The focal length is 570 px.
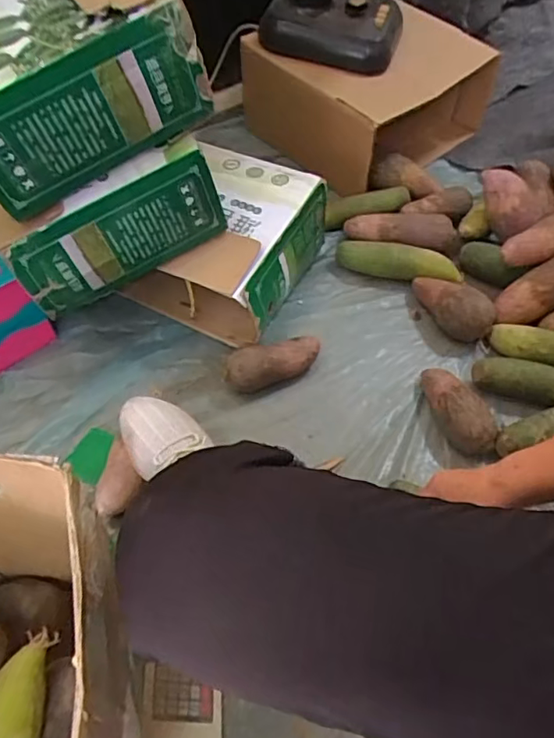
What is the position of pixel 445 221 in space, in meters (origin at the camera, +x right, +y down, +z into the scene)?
(0.284, -0.247, 0.954)

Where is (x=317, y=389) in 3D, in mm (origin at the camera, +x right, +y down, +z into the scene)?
(59, 30, 821)

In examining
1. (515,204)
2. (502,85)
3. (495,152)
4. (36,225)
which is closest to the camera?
(36,225)

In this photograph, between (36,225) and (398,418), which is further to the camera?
(398,418)

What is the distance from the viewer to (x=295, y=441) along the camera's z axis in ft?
2.56

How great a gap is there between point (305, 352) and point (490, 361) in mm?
259

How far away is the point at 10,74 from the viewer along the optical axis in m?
0.55

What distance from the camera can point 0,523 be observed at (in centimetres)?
42.7

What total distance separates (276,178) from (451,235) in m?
0.31

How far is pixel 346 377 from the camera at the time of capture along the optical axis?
83.8 cm

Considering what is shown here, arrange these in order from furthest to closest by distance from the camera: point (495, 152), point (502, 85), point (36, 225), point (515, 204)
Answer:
point (502, 85), point (495, 152), point (515, 204), point (36, 225)

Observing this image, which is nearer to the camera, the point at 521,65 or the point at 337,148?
the point at 337,148

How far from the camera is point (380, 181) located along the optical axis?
3.381 ft

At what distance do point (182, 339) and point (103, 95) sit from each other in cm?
37.9

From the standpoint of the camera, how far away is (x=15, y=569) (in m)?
0.50

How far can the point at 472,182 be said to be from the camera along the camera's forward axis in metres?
1.10

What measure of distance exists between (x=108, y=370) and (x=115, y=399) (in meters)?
0.05

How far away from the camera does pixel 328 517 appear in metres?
0.28

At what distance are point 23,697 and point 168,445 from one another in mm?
304

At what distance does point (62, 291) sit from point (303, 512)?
1.800 feet

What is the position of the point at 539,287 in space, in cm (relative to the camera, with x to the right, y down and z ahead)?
(39.3, -12.2, 85.0)

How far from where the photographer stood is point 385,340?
0.89 meters

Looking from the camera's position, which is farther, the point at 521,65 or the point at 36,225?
the point at 521,65
